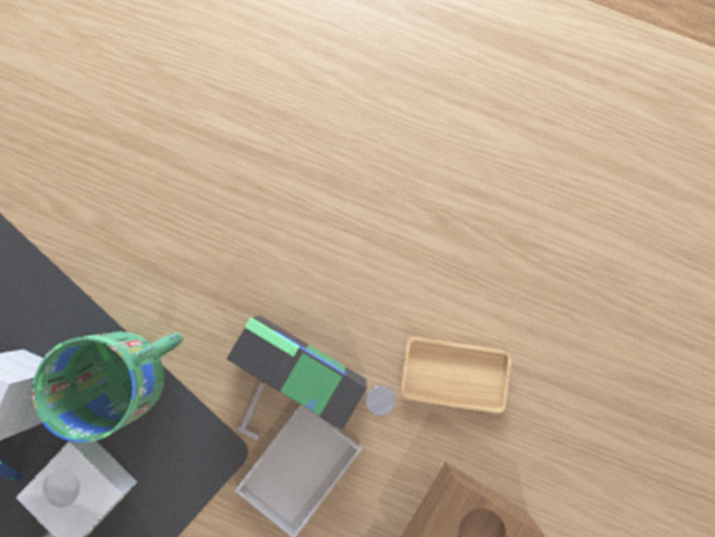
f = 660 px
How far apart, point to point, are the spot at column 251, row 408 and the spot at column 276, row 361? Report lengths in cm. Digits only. 7.2
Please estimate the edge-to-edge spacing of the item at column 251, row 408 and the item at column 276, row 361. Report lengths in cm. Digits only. 0.9
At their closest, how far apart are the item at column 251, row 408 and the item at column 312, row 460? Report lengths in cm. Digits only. 1.1
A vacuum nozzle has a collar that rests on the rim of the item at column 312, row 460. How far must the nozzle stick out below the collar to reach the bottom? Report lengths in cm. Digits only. 0.9
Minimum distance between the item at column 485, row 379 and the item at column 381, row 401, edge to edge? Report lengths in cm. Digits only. 0.6
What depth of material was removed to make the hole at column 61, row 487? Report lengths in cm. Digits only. 0.8
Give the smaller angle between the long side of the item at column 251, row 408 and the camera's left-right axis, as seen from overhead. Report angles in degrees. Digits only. 66
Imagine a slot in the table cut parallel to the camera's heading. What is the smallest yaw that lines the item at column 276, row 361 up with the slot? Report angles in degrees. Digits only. 56
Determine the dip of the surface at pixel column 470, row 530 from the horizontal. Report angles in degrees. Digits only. 0
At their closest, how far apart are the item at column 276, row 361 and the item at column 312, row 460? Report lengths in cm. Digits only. 0.6
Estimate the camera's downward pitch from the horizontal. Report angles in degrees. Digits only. 88
